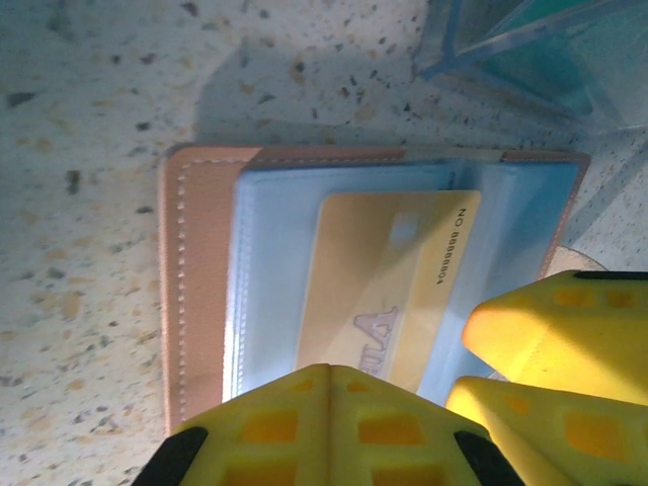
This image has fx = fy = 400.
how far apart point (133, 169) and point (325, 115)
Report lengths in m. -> ~0.042 metres
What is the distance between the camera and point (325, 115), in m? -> ~0.089 metres
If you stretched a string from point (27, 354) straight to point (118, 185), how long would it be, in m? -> ~0.038 metres
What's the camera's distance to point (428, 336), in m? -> ~0.136 metres
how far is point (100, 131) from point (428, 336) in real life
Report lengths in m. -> ~0.114 metres
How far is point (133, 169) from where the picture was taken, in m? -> ~0.072 metres
